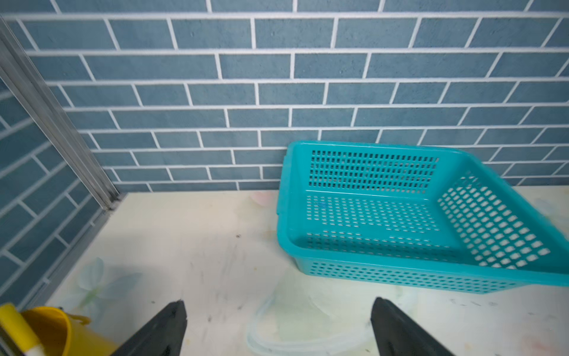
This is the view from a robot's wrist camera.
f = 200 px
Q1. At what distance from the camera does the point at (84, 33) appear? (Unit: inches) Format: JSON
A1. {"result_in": 11.8}

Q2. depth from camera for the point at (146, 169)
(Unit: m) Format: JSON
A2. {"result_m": 0.447}

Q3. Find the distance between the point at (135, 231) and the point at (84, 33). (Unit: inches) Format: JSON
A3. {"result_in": 12.1}

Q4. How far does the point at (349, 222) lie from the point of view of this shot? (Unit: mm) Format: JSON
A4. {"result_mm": 391}

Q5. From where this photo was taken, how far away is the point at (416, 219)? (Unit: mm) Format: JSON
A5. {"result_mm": 396}

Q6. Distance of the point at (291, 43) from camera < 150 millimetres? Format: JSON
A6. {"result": false}

